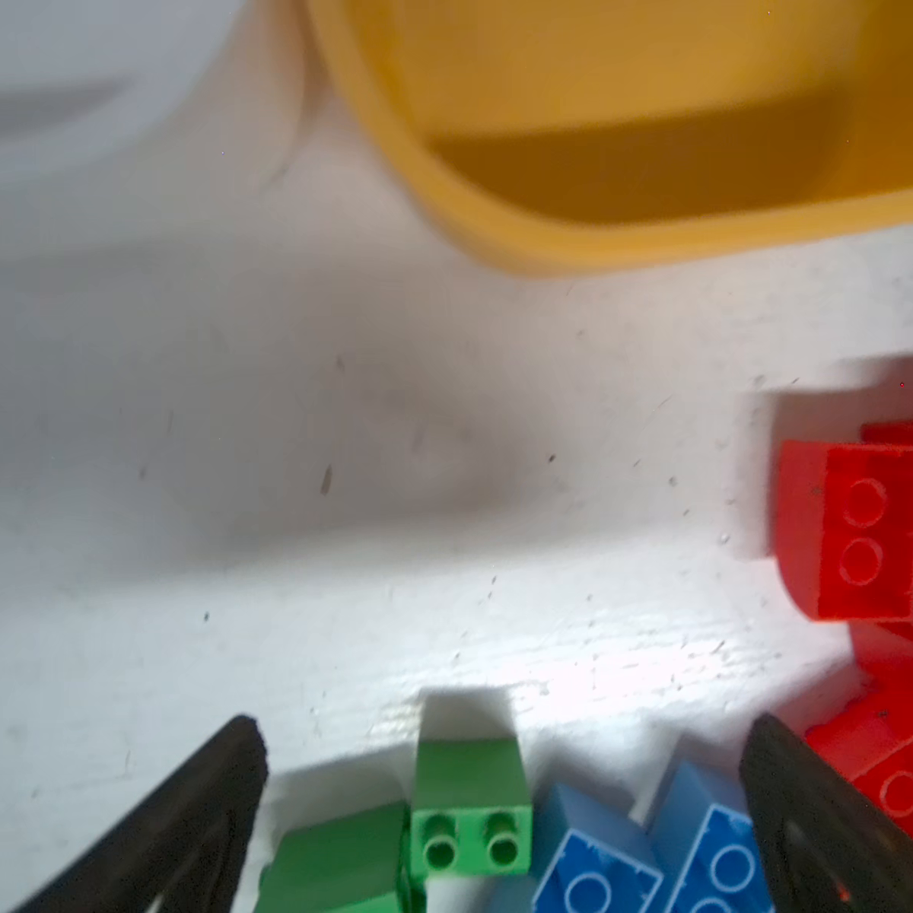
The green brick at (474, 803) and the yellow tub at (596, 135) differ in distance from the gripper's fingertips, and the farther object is the yellow tub.
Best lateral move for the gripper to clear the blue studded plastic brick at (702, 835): left.
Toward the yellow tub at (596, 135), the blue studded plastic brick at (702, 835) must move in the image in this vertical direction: up.
